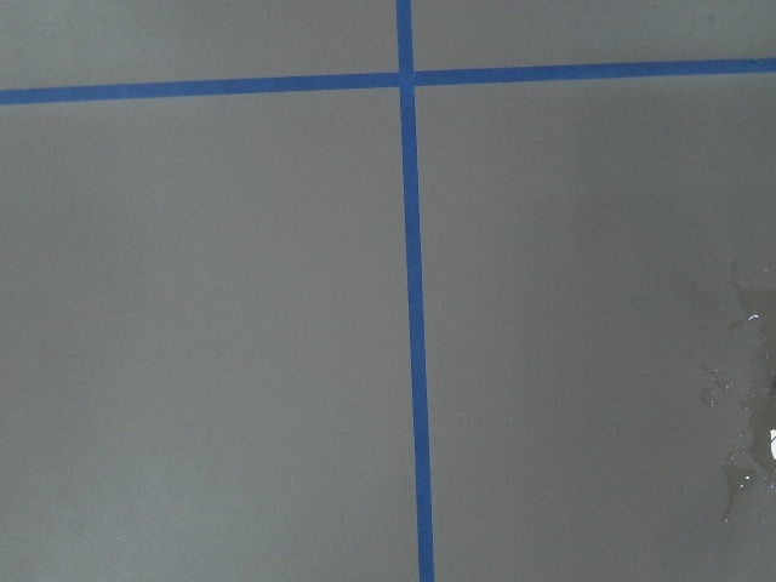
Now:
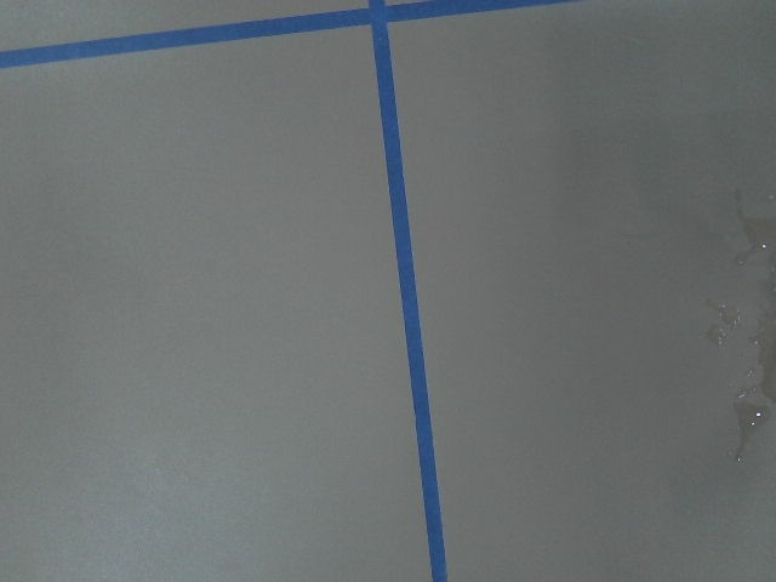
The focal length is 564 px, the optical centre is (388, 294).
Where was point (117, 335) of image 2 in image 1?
[136, 357]
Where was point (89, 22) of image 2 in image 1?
[139, 66]
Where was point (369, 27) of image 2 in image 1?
[397, 89]
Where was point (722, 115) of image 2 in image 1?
[721, 191]
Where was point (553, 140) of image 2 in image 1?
[562, 203]
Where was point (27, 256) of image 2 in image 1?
[59, 276]
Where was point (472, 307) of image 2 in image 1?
[476, 354]
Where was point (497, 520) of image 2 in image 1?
[488, 565]
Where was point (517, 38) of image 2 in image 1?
[533, 108]
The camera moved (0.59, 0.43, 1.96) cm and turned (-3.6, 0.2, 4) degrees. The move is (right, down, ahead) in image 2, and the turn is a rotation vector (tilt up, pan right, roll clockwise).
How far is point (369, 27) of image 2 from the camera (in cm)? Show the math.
In image 1: (397, 89)
Lens distortion: small
Corrected for the turn = (397, 89) rotated by (3.6, -0.2, -4) degrees = (379, 48)
Parallax in y = 48 - 27 = 21 px
Pixels from centre = 48 - 294 = -246 px
Depth = (focal length * move down - pixels from centre * move ahead) / parallax = (564 * 0.43 - (-246) * 1.96) / 21 = (242.52 - (-482.16)) / 21 = 724.68 / 21 = 34.5 cm
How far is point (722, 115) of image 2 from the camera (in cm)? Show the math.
In image 1: (721, 191)
Lens distortion: small
Corrected for the turn = (721, 191) rotated by (3.6, -0.2, -4) degrees = (714, 131)
Parallax in y = 131 - 115 = 16 px
Pixels from centre = 131 - 294 = -163 px
Depth = (focal length * move down - pixels from centre * move ahead) / parallax = (564 * 0.43 - (-163) * 1.96) / 16 = (242.52 - (-319.48)) / 16 = 562 / 16 = 35.1 cm
